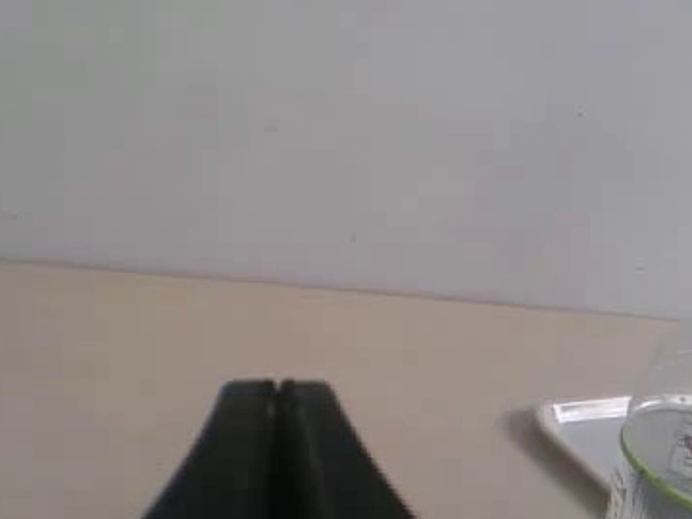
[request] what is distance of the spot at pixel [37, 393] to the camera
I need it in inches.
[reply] 21.6
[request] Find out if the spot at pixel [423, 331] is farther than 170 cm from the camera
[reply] no
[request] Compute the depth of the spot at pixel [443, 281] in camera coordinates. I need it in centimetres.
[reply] 78.4
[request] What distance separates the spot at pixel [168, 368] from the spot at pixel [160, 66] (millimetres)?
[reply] 212
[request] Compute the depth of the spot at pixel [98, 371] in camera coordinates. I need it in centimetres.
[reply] 58.4
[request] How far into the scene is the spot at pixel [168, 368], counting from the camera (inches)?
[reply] 23.7
